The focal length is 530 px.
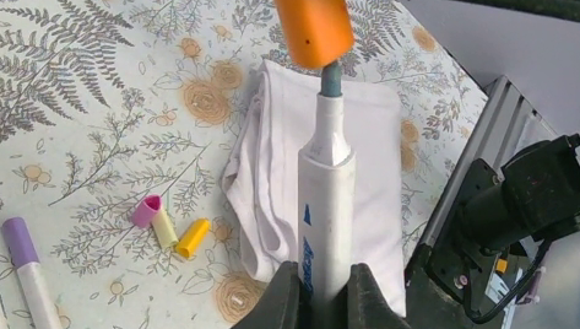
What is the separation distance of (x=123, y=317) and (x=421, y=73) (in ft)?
1.55

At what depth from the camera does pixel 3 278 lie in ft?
1.04

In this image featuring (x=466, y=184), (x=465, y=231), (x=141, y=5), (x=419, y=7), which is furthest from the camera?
(x=419, y=7)

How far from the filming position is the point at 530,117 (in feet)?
2.50

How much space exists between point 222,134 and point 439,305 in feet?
0.84

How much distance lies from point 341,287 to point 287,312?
0.02 metres

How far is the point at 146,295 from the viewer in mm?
355

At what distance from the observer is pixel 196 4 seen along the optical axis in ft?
1.68

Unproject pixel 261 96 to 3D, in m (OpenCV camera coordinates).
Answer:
(-0.023, -0.058, 0.465)

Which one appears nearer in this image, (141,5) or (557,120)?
(141,5)

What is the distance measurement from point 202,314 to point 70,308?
85 millimetres

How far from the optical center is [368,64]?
2.004ft

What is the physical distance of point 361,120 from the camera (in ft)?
1.62

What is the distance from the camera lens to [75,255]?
0.34 m

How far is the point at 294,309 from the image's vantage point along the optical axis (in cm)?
10.4

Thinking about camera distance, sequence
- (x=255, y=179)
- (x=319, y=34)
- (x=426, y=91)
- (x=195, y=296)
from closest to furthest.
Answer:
(x=319, y=34)
(x=195, y=296)
(x=255, y=179)
(x=426, y=91)

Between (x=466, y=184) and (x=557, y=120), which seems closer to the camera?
(x=466, y=184)

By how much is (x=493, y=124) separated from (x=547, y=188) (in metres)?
0.26

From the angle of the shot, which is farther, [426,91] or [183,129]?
[426,91]

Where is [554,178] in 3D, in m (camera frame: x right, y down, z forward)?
(0.236, 0.012, 0.450)

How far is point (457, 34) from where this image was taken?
774 millimetres

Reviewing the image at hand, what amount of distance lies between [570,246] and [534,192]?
25.6cm

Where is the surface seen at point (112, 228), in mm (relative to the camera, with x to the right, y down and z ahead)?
(-120, 44, 366)
